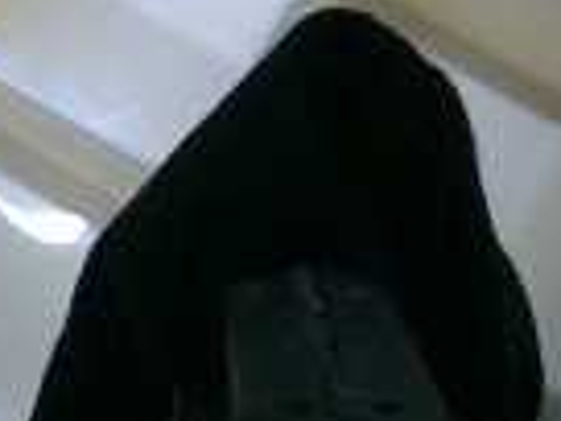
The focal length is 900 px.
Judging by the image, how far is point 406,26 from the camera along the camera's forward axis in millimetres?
185

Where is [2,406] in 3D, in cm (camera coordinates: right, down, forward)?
(-5.3, 3.7, 16.5)

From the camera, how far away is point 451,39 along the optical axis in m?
0.184

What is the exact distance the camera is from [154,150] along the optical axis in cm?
17.7

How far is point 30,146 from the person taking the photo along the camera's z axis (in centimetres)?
17.3

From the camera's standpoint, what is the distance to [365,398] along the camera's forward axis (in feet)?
0.268

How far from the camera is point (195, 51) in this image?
0.182 meters

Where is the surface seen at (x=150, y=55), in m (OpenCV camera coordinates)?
(-0.026, -0.031, 0.181)

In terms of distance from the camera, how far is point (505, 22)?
0.171m

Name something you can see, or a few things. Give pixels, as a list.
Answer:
- black cloth (340, 204)

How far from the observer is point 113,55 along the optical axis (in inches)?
7.11
